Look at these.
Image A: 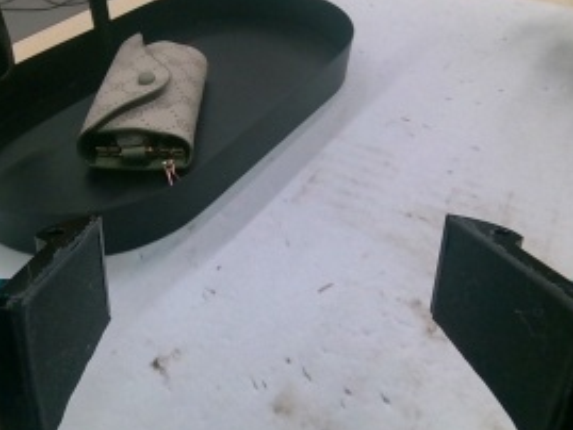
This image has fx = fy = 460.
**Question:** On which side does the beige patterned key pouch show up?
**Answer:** left

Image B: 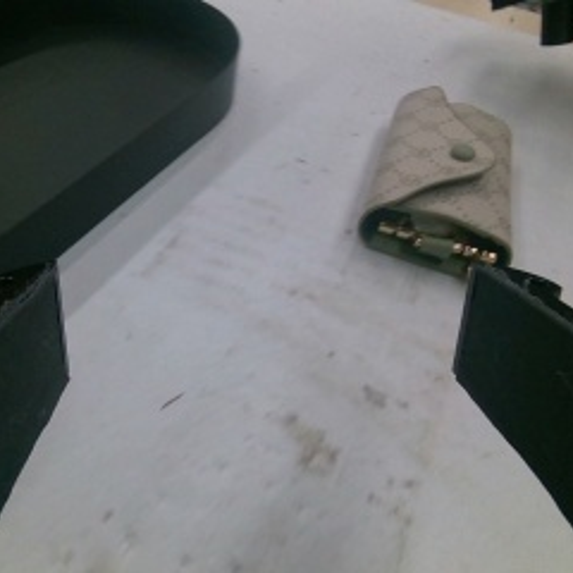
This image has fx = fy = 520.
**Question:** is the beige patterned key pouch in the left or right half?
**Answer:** right

